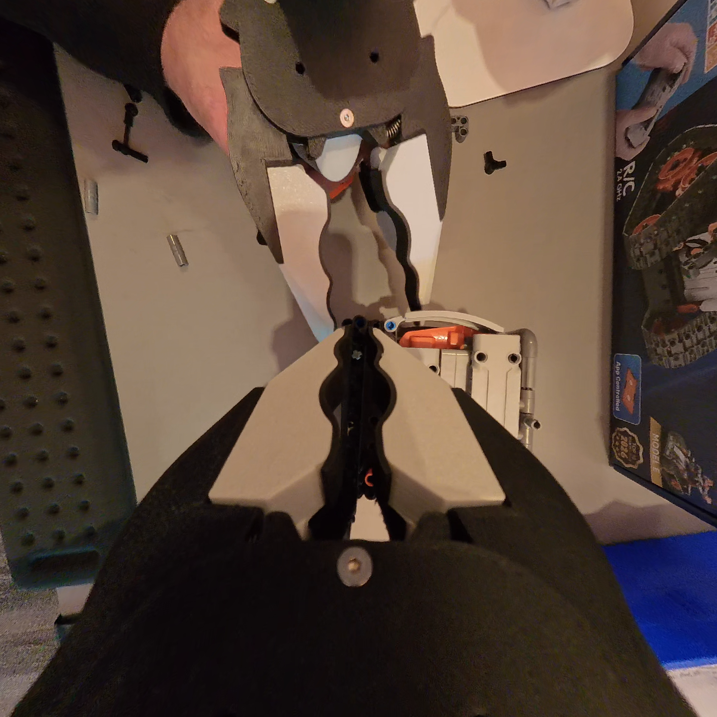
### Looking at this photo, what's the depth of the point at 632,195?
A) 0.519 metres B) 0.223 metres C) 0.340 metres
B) 0.223 metres

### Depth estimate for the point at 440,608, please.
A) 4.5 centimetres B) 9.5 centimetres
A) 4.5 centimetres

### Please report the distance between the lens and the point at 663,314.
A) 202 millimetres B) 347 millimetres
A) 202 millimetres

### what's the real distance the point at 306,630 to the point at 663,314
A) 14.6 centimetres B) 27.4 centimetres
B) 27.4 centimetres

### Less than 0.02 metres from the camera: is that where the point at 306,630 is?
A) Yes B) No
B) No

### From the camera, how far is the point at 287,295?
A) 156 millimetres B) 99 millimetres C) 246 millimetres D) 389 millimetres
C) 246 millimetres

